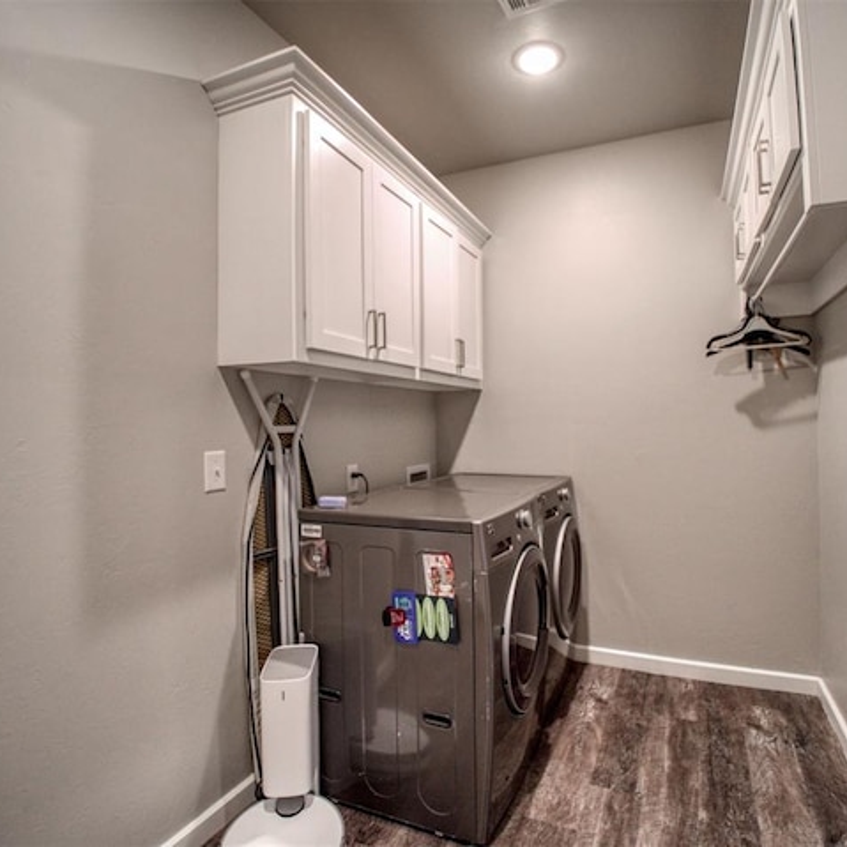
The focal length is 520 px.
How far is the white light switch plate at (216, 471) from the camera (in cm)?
159.2
